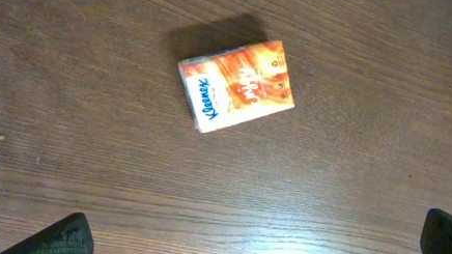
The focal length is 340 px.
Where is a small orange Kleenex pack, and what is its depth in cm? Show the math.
Pixel: (235, 79)
Endpoints: (189, 97), (288, 75)
Apparent size = sqrt((288 - 189)^2 + (97 - 75)^2) = 101 px
Actual size: about 7.4 cm
Distance from the camera = focal length * actual size / apparent size = 340 * 7.4 / 101 = 24.9 cm
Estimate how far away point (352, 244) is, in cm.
32.5
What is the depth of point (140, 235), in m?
0.269
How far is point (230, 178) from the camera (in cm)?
28.2
